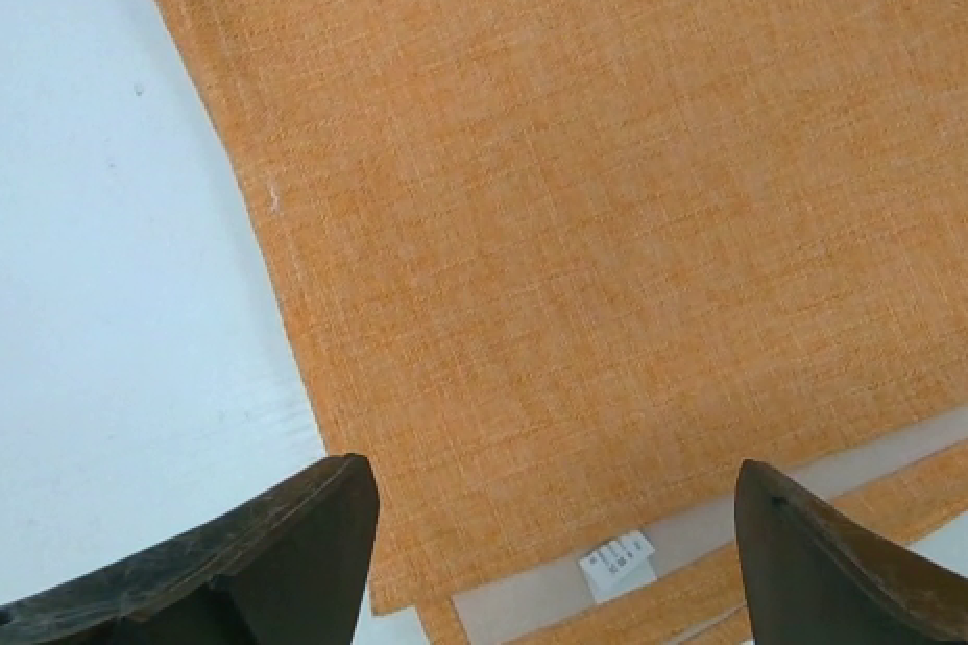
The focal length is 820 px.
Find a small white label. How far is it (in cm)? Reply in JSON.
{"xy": [612, 566], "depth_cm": 31.8}
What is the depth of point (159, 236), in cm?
34.4
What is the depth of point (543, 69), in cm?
32.8
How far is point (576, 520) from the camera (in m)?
0.319
